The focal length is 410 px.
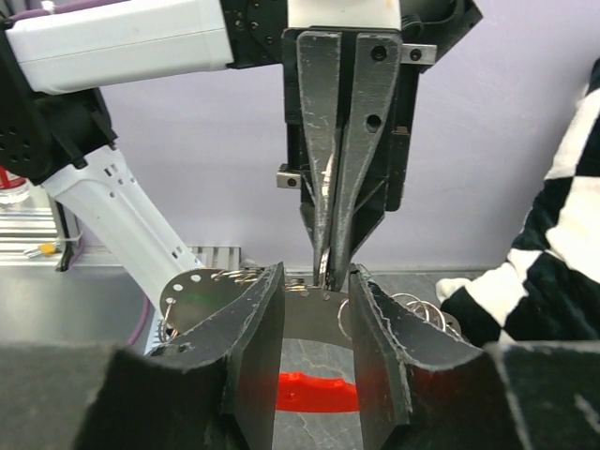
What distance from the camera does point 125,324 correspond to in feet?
2.011

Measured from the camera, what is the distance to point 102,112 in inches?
15.60

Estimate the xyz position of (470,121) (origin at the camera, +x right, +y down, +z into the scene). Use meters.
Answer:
(0.310, -0.188, 0.720)

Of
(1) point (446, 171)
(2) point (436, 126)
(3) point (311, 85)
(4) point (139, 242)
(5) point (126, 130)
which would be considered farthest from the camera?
(1) point (446, 171)

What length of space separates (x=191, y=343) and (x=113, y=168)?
367mm

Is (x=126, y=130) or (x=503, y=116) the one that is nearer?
(x=126, y=130)

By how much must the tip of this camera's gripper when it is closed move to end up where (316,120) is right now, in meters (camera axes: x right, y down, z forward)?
(0.002, -0.068, 0.049)

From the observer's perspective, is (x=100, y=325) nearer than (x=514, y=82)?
Yes

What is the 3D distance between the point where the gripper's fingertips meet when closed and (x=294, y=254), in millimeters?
683

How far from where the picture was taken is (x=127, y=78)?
32.0 cm

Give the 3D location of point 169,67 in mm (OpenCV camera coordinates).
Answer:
(-96, -117, 305)

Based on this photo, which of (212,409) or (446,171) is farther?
(446,171)

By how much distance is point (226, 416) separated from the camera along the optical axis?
0.204ft

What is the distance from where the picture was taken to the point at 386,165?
0.224m

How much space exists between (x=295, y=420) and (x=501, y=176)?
601mm

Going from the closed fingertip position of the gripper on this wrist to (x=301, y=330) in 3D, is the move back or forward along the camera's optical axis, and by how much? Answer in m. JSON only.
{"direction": "forward", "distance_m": 0.043}

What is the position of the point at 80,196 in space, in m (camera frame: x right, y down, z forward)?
(-0.203, -0.026, 0.384)

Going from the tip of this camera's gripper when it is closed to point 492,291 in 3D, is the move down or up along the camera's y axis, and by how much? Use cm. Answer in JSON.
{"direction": "down", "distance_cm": 8.1}

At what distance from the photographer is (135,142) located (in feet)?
2.232

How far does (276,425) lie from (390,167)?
1.297ft

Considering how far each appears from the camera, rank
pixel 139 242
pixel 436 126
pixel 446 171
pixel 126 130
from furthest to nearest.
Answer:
pixel 446 171
pixel 436 126
pixel 126 130
pixel 139 242

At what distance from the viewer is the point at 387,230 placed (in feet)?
2.705

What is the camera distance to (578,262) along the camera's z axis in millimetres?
513

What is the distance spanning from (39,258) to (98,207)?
1.411 ft

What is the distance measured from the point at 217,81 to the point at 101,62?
13.60 inches

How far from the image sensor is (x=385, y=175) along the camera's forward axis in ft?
0.748

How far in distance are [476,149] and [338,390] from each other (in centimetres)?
65.9
